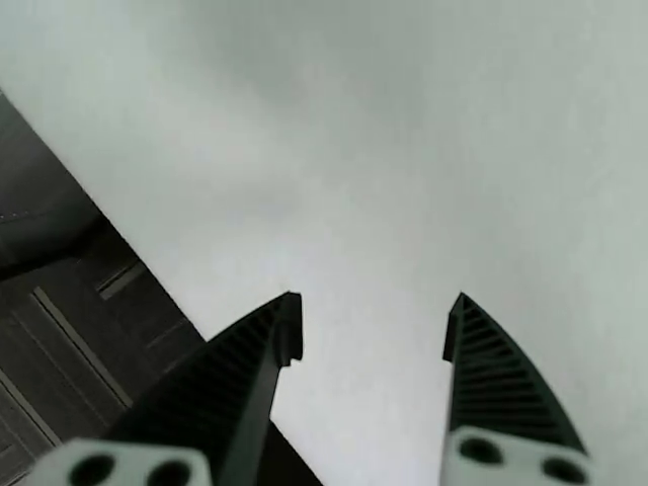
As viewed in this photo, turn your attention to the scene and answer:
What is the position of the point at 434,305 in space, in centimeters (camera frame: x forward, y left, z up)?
(18.2, -4.4, -2.4)

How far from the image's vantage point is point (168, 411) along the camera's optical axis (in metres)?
0.09

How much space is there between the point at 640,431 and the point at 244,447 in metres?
0.17

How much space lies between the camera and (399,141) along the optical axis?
0.558 feet

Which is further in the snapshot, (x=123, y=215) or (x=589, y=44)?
(x=123, y=215)

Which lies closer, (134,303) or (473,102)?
(473,102)

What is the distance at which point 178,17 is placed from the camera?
170mm

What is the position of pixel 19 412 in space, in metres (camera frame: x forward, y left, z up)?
(1.070, 0.711, -0.394)

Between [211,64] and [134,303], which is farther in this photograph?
[134,303]

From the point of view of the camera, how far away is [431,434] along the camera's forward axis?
0.638 feet

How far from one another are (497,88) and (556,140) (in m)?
0.03

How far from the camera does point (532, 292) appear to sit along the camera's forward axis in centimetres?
17.6

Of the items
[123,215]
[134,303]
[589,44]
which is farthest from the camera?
[134,303]

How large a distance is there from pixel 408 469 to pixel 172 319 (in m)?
0.88

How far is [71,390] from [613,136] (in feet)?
3.85

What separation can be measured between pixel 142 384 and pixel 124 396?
2.39 inches

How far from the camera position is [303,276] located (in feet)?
0.61

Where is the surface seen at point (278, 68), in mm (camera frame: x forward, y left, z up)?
(170, 16, 65)

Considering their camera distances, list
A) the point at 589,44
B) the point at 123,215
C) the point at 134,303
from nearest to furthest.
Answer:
the point at 589,44 → the point at 123,215 → the point at 134,303

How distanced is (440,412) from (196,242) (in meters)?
0.12

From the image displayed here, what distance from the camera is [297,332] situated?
123 millimetres

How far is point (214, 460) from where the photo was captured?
77 mm

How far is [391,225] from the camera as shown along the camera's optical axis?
177 millimetres
